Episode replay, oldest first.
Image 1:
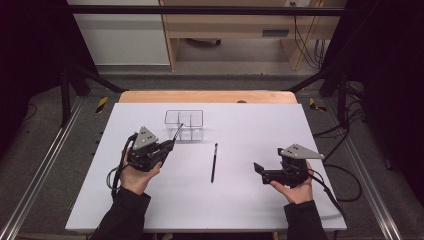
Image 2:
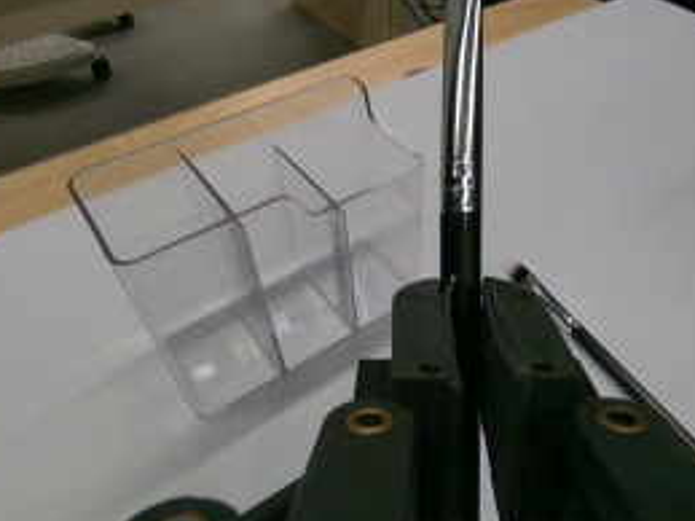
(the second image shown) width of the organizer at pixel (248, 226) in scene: 12.9 cm
